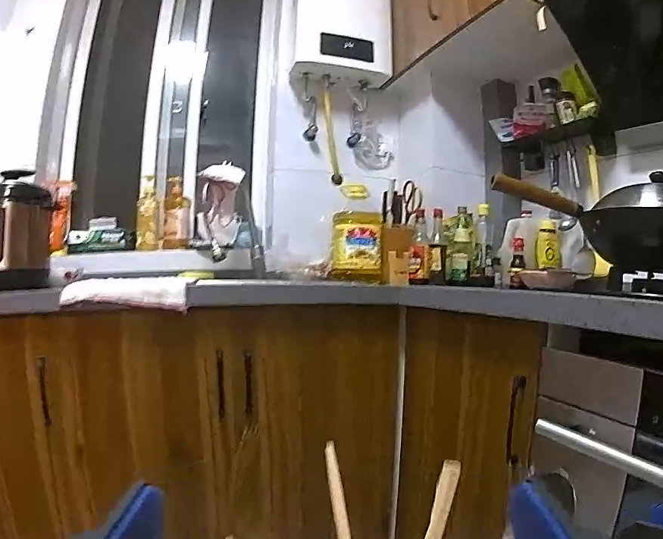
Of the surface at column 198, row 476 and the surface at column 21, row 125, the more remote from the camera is the surface at column 21, row 125.
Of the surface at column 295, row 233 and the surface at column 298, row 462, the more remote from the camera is the surface at column 295, row 233.
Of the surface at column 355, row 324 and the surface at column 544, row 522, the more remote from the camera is the surface at column 355, row 324.
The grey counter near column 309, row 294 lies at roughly 103cm from the camera.
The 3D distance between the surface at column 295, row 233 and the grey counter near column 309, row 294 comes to 61cm.
